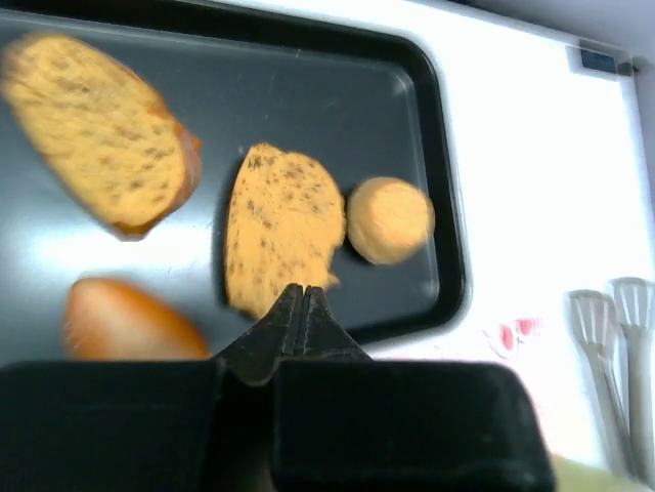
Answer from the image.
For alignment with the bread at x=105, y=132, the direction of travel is left.
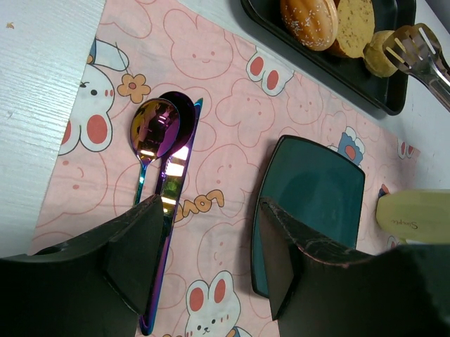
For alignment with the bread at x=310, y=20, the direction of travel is right.
